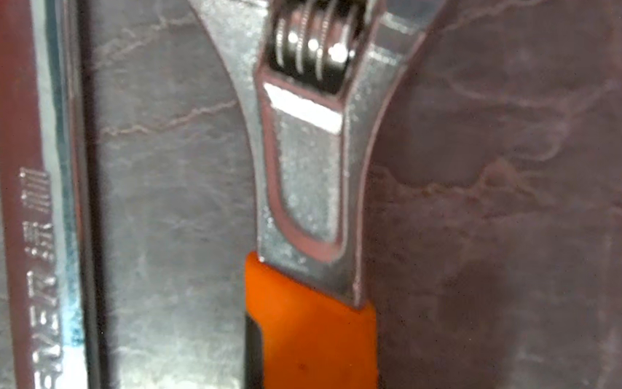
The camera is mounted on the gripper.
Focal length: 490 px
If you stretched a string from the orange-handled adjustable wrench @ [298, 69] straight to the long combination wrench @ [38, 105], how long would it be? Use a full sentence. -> The straight-line distance between the orange-handled adjustable wrench @ [298, 69] and the long combination wrench @ [38, 105] is 5.6 centimeters.
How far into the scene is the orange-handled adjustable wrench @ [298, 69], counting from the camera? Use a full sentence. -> In this image, the depth of the orange-handled adjustable wrench @ [298, 69] is roughly 8.1 centimeters.
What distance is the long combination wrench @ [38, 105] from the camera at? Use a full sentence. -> The distance between the lens and the long combination wrench @ [38, 105] is 9.8 centimeters.
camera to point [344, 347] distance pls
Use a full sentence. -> Point [344, 347] lies at roughly 8.6 centimeters from the camera.
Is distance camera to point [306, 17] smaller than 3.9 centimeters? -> no
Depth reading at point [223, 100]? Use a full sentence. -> The camera sees point [223, 100] at a depth of 9.6 centimeters.
